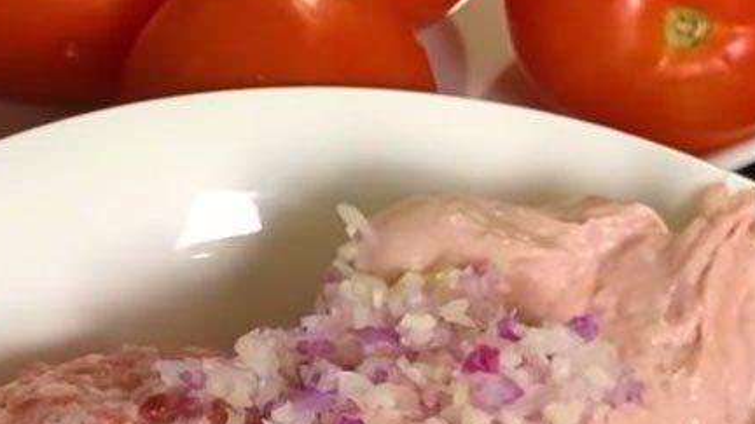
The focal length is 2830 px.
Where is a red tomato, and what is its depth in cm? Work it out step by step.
Pixel: (277, 28)
Edge pixels: (140, 35), (409, 25)
Size in the image = sqrt((409 - 140)**2 + (35 - 25)**2) = 269 px
Real size ~ 4.5 cm
Depth = focal length * real size / size in the image = 2830 * 4.5 / 269 = 47.3 cm
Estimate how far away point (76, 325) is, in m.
0.449
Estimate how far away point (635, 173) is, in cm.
45.5
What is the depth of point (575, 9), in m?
0.508
